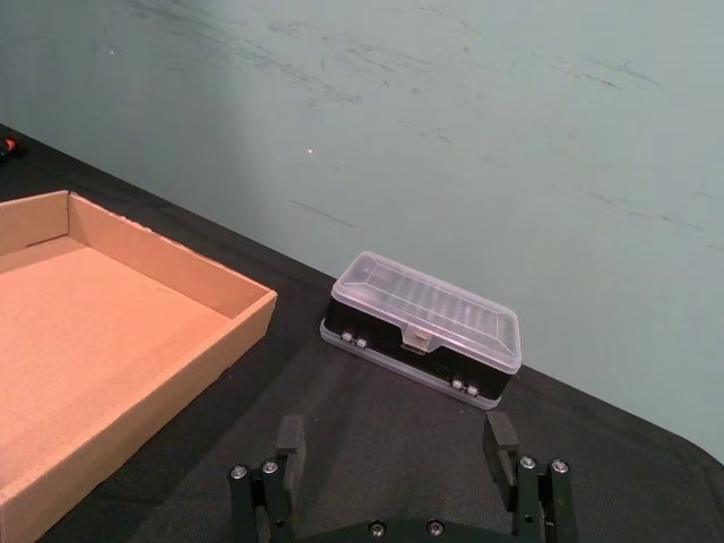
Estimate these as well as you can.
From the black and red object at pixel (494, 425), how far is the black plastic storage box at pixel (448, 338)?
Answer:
199 mm.
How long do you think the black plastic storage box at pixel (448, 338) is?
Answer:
151 mm.
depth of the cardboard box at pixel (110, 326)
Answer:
300 mm.
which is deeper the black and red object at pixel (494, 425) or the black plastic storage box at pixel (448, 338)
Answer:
The black plastic storage box.
